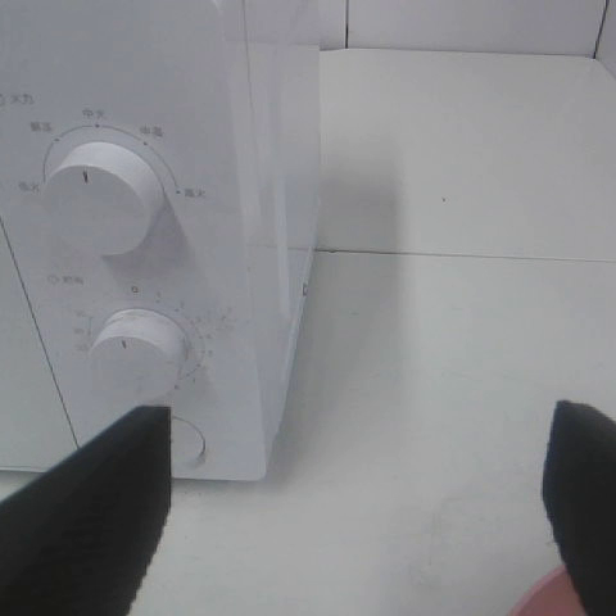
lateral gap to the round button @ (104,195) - 85 mm to the left
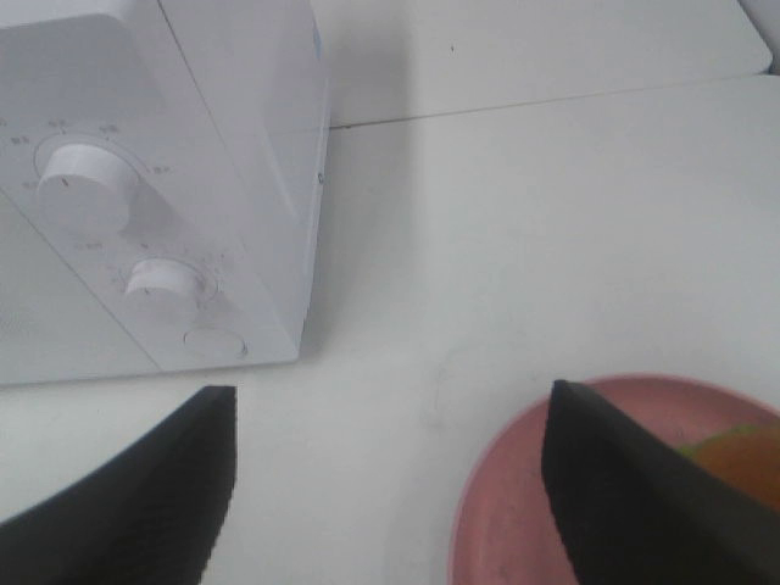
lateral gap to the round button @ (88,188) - 120 mm to the left
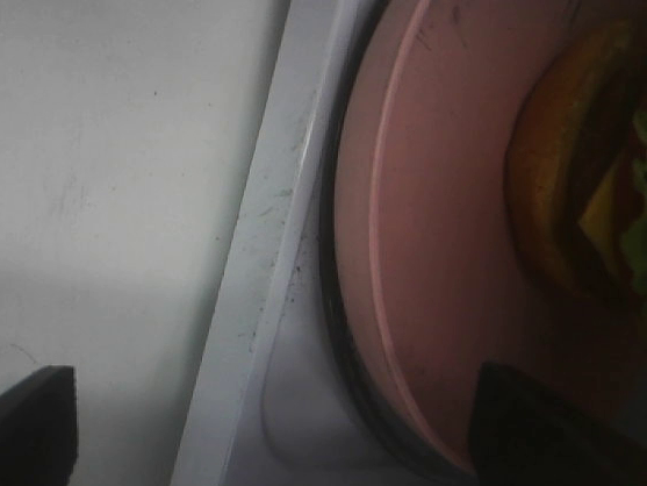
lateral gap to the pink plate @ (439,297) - 62 mm to the right
